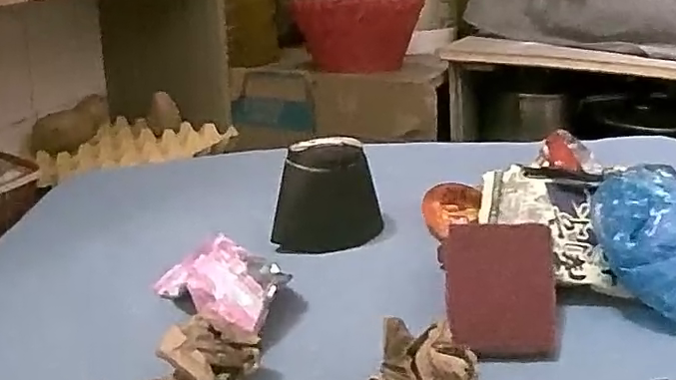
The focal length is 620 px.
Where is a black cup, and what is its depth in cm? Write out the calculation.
Location: (326, 210)
Edge pixels: (278, 199), (374, 190)
Size in the image = √((374 − 278)² + (199 − 190)²) = 96 px
True size ≈ 7.0 cm
Depth = focal length × true size ÷ size in the image = 620 × 7.0 ÷ 96 = 45.2 cm
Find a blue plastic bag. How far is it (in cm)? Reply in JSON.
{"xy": [675, 237], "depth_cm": 31.3}
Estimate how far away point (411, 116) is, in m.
0.887
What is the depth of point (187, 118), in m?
1.000
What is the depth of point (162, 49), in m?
0.973
